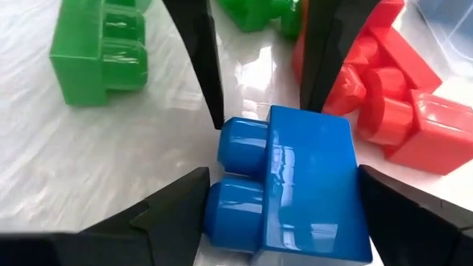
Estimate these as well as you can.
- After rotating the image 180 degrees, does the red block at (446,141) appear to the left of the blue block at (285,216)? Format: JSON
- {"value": "yes"}
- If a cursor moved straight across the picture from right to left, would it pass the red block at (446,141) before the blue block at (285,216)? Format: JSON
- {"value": "yes"}
